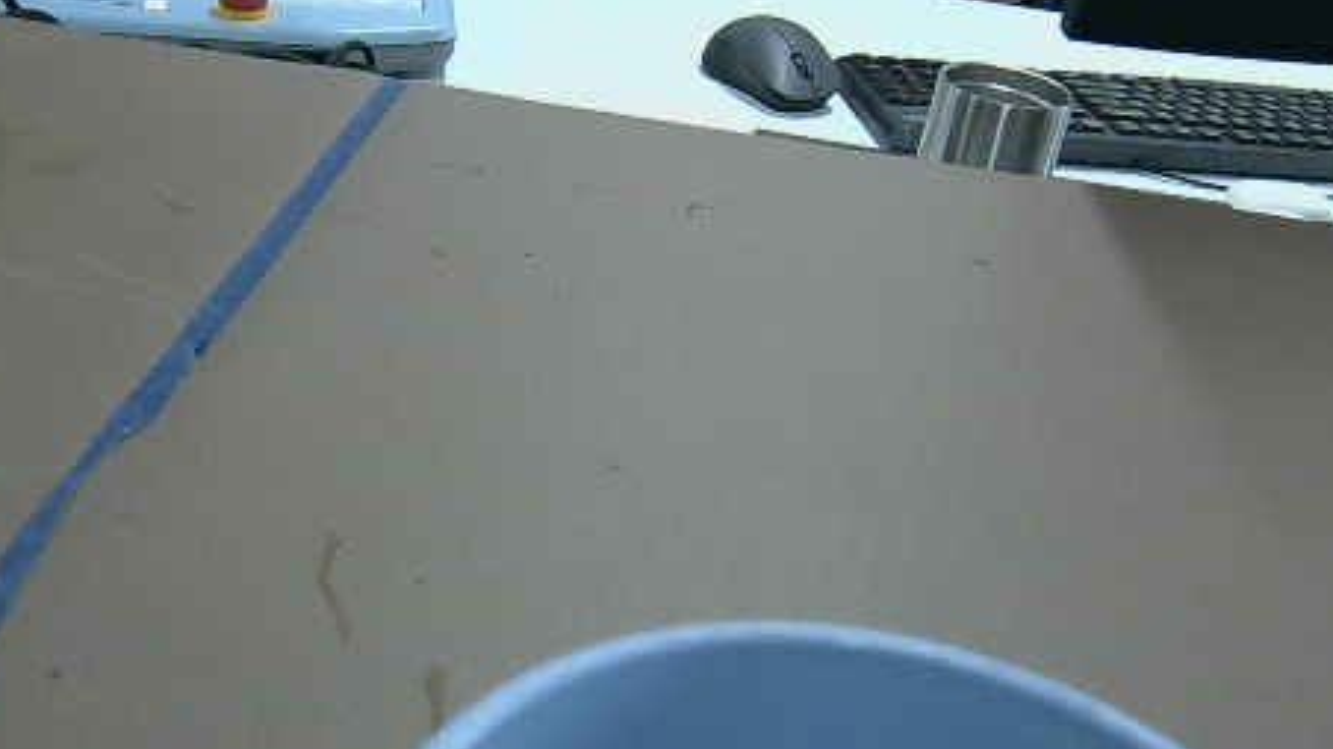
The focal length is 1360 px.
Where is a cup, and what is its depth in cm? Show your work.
Position in the image: (995, 119)
Edge pixels: (930, 108), (1064, 128)
Size in pixels = √((1064 − 930)² + (128 − 108)²) = 135 px
Actual size ≈ 5.5 cm
Distance from the camera = focal length × actual size ÷ size in pixels = 1360 × 5.5 ÷ 135 = 55.4 cm
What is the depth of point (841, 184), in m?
0.51
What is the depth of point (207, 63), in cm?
53.1
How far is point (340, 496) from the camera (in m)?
0.31
